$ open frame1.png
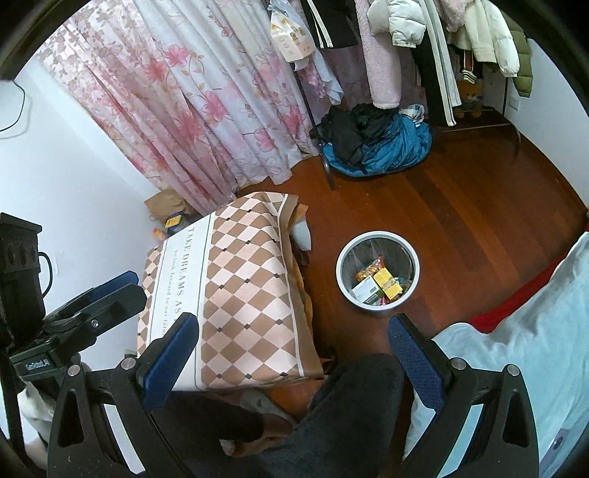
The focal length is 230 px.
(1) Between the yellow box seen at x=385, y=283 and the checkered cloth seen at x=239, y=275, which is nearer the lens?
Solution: The checkered cloth is nearer the lens.
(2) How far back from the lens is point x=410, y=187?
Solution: It's about 1.024 meters away.
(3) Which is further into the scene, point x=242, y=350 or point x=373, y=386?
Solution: Farther: point x=242, y=350
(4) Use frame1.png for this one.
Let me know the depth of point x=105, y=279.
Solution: It's roughly 0.860 meters from the lens.
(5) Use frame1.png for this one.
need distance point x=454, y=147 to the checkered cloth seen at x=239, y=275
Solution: I'd say 1.398 meters.
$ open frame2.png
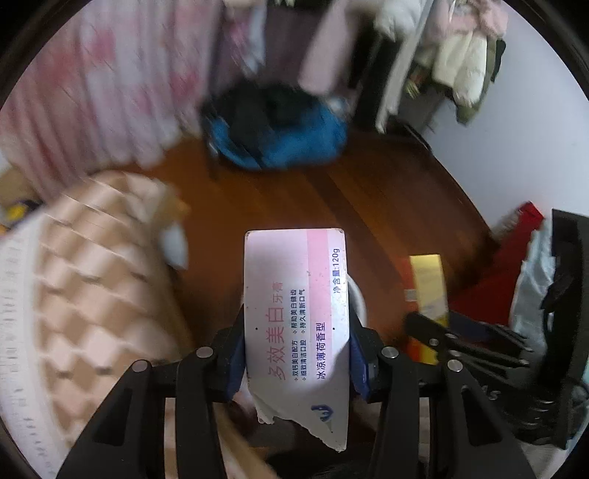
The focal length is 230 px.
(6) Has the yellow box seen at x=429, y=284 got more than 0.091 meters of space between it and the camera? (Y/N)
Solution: Y
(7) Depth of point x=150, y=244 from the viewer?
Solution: 0.332 meters, roughly.
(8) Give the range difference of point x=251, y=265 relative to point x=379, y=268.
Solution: Roughly -0.754 meters.
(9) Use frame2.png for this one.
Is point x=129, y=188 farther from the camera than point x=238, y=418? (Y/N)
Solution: N
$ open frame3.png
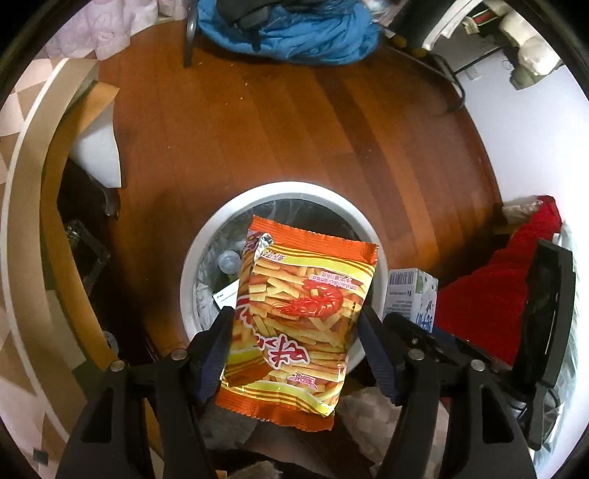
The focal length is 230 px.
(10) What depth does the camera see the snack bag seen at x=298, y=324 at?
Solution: The camera is 0.100 meters from the snack bag seen at x=298, y=324.
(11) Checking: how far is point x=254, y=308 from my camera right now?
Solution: Estimated at 0.103 meters.
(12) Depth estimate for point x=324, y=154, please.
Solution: It's about 0.573 meters away.
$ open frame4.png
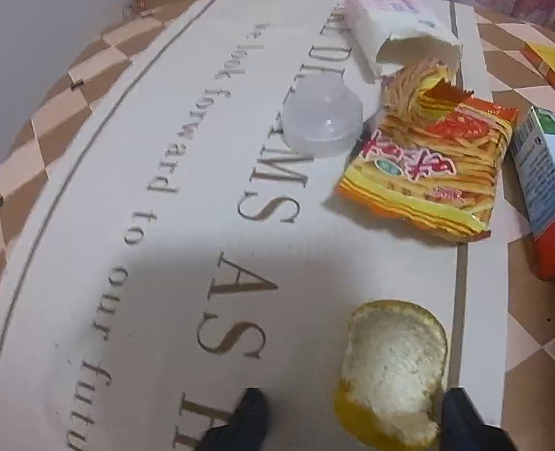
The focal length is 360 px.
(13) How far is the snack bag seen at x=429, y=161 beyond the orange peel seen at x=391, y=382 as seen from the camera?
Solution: 0.056 meters.
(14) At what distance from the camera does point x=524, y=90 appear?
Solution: The depth is 0.193 meters.
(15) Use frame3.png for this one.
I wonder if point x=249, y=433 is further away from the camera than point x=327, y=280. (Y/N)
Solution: Y
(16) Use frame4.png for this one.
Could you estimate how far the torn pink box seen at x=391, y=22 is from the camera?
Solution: 0.178 meters or so.
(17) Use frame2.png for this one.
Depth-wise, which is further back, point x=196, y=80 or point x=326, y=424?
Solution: I think point x=196, y=80.
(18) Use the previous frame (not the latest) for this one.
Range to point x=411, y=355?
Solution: Its depth is about 0.068 meters.
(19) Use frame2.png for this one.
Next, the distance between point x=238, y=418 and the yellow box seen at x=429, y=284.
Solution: Roughly 0.608 meters in a straight line.
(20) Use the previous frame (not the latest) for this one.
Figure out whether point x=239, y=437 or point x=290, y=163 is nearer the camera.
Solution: The nearer one is point x=239, y=437.
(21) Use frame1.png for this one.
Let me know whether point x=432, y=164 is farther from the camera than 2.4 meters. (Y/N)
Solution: N
